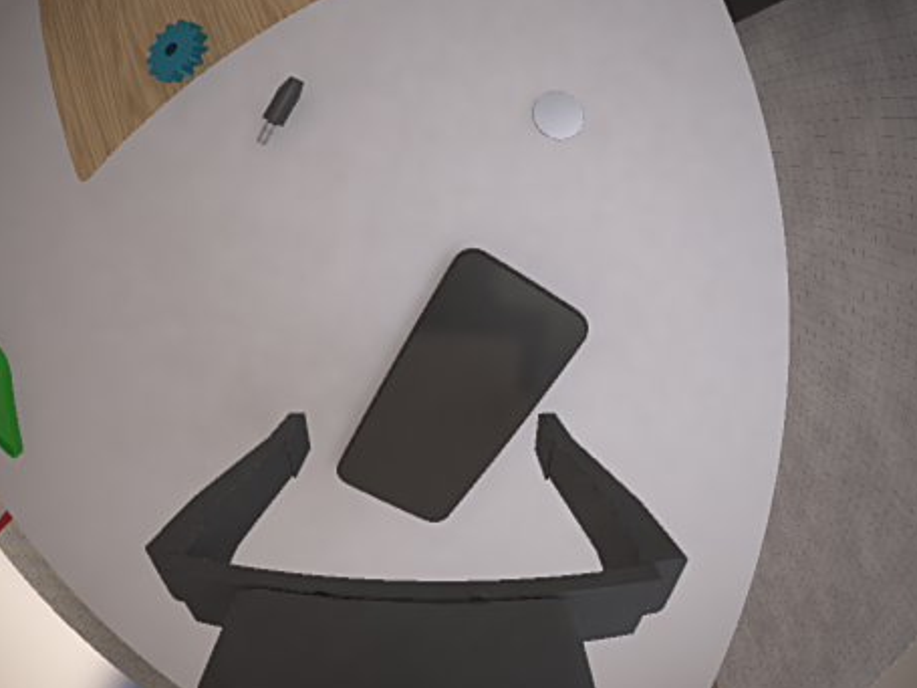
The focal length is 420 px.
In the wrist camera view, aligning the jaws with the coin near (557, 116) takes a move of 2 inches to the right and 5 inches up.
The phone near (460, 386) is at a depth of 8 inches.
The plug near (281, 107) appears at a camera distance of 6 inches.
